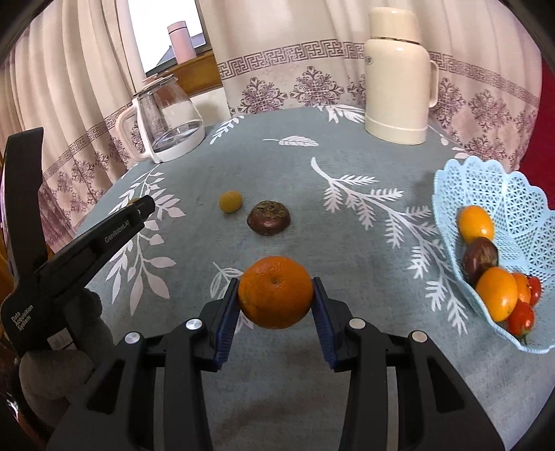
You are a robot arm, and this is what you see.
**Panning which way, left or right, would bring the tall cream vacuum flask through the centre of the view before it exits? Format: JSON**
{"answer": "right"}

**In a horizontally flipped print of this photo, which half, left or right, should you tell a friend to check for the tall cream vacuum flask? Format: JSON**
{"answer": "left"}

